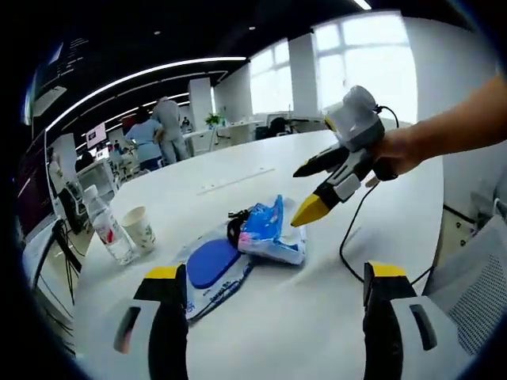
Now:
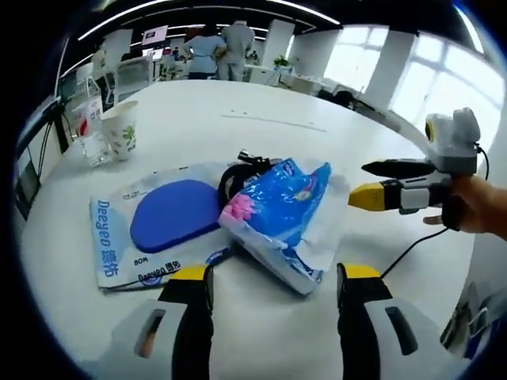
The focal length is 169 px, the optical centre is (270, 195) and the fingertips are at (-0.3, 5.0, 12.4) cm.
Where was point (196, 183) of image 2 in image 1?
[214, 241]
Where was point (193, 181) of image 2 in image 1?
[211, 241]
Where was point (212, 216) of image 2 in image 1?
[233, 251]
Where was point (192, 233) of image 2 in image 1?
[228, 264]
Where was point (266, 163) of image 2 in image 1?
[246, 212]
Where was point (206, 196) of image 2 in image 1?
[223, 244]
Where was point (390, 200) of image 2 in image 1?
[330, 200]
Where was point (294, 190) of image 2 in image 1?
[268, 218]
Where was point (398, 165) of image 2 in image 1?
[319, 160]
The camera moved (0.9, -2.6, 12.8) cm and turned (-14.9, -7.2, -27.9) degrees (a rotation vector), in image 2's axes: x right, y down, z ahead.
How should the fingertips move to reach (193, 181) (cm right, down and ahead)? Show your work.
Match in image 1: (211, 241)
Lens distortion: small
Corrected for the turn = (211, 241) rotated by (14.9, 7.2, 27.9) degrees = (230, 171)
Disparity in x = 230 − 193 = 37 px
Pixels from centre = 230 − 270 = -40 px
Depth = (focal length × move right − pixels from centre × move ahead) ÷ disparity = (169 × 0.9 − (-40) × 12.8) ÷ 37 = (152.1 − (-512)) ÷ 37 = 664.1 ÷ 37 = 17.9 cm
Right of the camera ≈ -8.8 cm
Down from the camera ≈ -1.6 cm
From the fingertips = (right, down, depth) − fingertips = (-8.8, -1.6, 17.9) − (-0.3, 5.0, 12.4) = (-8.5, -6.6, 5.5) cm
Between the fingers? no
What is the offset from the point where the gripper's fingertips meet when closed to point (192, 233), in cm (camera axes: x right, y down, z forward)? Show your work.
Match in image 1: (228, 264)
Lens distortion: small
Corrected for the turn = (228, 264) rotated by (14.9, 7.2, 27.9) degrees = (236, 197)
Disparity in x = 236 − 192 = 44 px
Pixels from centre = 236 − 270 = -34 px
Depth = (focal length × move right − pixels from centre × move ahead) ÷ disparity = (169 × 0.9 − (-34) × 12.8) ÷ 44 = (152.1 − (-435.2)) ÷ 44 = 587.3 ÷ 44 = 13.3 cm
Right of the camera ≈ -6.8 cm
Down from the camera ≈ 3.3 cm
From the fingertips = (right, down, depth) − fingertips = (-6.8, 3.3, 13.3) − (-0.3, 5.0, 12.4) = (-6.5, -1.7, 0.9) cm
Between the fingers? no
